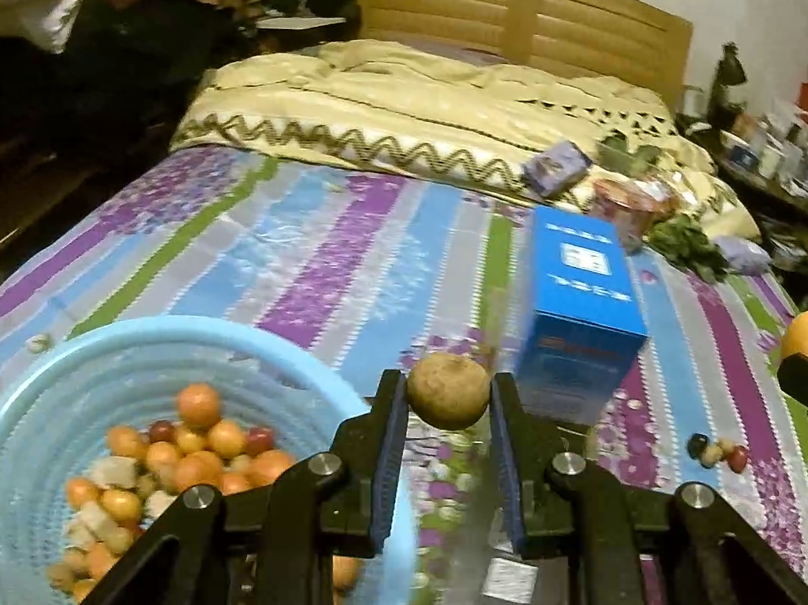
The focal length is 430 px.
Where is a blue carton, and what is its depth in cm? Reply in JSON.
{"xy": [583, 314], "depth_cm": 27.1}
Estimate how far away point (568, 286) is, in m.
0.294
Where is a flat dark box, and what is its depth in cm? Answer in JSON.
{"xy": [496, 597], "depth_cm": 18.9}
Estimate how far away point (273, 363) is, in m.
0.319
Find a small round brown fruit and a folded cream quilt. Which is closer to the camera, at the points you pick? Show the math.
Small round brown fruit: at (448, 388), depth ≈ 11.1 cm
Folded cream quilt: at (427, 114), depth ≈ 96.4 cm
Comparison: 11.1 < 96.4
Closer to the camera: small round brown fruit
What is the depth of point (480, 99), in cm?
107.9
